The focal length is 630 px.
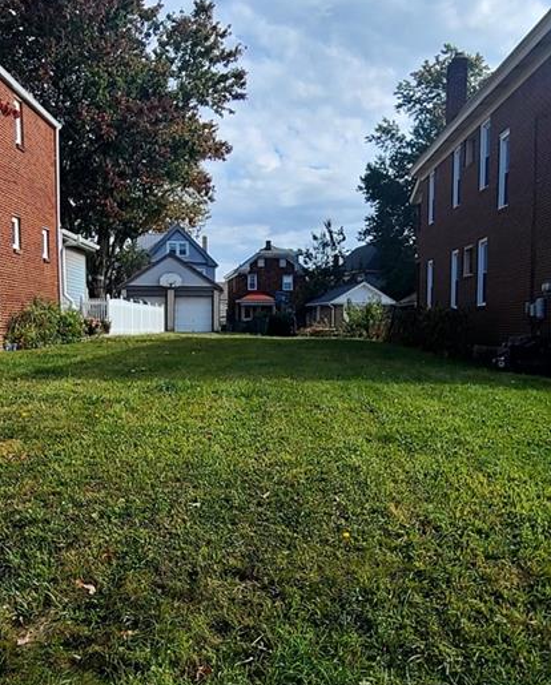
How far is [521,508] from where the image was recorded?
3.94 m

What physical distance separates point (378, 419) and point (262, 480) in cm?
192

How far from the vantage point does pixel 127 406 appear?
6.26 meters

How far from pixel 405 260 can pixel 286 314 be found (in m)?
9.88

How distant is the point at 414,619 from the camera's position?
3.02 metres

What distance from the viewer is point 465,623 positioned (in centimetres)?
299

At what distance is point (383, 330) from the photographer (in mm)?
22070

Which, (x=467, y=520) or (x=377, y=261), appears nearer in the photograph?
(x=467, y=520)

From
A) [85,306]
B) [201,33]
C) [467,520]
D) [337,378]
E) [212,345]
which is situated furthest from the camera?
[201,33]

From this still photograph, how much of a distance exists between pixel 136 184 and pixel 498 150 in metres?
15.2

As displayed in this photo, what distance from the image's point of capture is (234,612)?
10.0 feet

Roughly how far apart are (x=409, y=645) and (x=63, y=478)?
2.55 m

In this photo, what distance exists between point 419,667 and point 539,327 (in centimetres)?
1061

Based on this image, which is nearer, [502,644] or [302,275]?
[502,644]

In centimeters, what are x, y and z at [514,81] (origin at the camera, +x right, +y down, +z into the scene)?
(517, -564, 1379)

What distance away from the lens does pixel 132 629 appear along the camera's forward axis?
9.72 feet

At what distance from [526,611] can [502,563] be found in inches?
13.6

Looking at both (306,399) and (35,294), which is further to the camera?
(35,294)

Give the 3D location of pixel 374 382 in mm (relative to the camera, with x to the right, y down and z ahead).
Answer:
(1281, 517, 8175)

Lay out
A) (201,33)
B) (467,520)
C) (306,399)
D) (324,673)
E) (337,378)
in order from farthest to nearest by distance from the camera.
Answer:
(201,33)
(337,378)
(306,399)
(467,520)
(324,673)

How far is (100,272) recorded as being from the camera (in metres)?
28.9

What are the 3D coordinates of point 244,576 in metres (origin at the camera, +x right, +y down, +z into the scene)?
(-0.16, 1.23, 3.32)

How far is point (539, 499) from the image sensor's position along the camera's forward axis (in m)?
4.08
